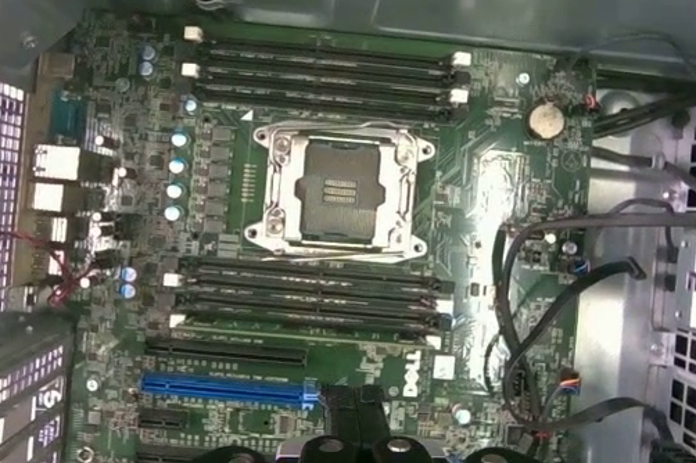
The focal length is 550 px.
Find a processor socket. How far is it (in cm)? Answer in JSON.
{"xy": [338, 196], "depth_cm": 30.9}
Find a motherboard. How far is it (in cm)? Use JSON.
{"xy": [283, 203], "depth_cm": 30.5}
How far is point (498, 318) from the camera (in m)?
0.311
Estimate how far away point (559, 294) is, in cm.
30.4
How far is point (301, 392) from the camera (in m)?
0.302
